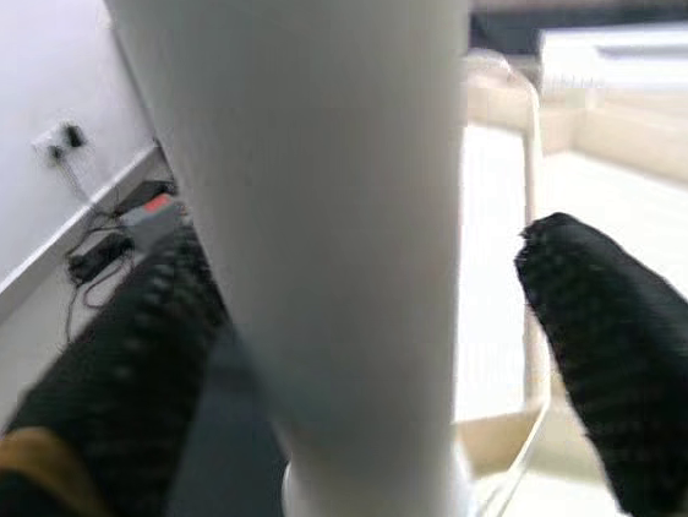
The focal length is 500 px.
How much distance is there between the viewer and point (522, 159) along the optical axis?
0.867 feet

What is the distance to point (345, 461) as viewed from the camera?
0.293 feet

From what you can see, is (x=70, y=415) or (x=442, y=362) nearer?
(x=70, y=415)

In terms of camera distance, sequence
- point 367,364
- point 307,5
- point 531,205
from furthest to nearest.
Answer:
point 531,205, point 367,364, point 307,5

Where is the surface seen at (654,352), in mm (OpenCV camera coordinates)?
(40, 12, 65)

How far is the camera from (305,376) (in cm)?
7.8

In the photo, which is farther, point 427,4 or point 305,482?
point 305,482

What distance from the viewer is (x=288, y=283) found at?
0.07 metres

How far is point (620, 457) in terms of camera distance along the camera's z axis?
0.07 m

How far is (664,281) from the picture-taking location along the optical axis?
74 millimetres

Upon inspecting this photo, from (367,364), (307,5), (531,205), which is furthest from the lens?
(531,205)

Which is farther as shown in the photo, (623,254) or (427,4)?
(623,254)

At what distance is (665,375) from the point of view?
0.06m

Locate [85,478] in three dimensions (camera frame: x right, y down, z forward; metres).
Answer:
(-0.030, 0.026, 0.058)

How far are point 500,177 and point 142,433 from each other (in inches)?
9.25

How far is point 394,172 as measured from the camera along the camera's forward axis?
0.06m

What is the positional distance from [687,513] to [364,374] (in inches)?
1.67

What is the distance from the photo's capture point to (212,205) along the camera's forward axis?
63 mm

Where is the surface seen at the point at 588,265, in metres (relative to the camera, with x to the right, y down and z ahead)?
(0.039, 0.001, 0.080)

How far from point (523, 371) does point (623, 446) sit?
0.368 ft

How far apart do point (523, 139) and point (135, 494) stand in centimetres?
26.4

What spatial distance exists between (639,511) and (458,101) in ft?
0.19
